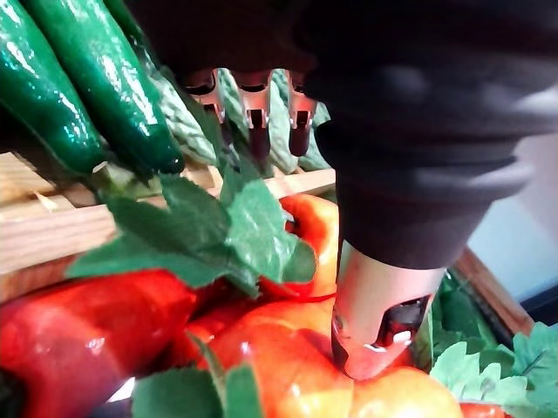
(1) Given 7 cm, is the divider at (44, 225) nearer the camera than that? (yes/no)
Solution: no
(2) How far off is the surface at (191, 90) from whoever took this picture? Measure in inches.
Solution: 4.5 in
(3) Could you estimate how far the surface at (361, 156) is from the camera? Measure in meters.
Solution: 0.059 m
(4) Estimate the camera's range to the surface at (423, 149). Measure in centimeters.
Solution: 5.2 cm
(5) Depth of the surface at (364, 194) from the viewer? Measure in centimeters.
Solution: 6.6 cm
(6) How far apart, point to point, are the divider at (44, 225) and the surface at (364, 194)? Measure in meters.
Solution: 0.130 m
